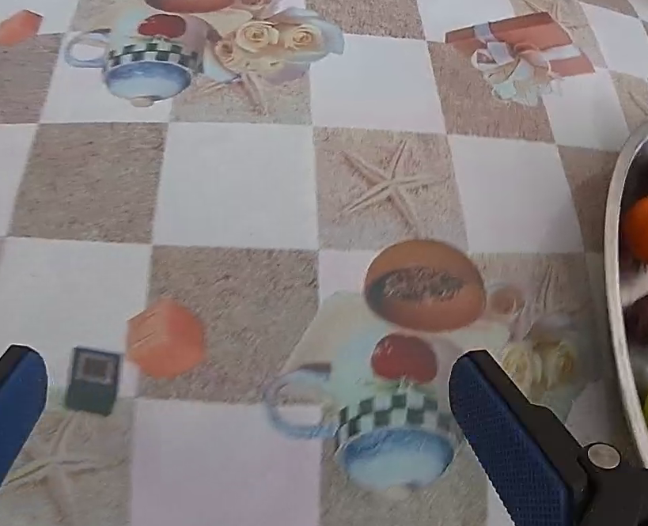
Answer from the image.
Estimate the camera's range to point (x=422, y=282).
19.8 cm.

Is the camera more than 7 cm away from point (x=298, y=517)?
Yes.

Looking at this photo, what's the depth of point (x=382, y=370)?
18.2 cm.

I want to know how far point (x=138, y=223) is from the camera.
18.9 cm.

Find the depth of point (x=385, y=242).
20.2 cm.

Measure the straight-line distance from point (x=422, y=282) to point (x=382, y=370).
4.0 cm.

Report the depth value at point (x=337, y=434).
17.1 cm.

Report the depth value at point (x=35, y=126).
19.7 cm.

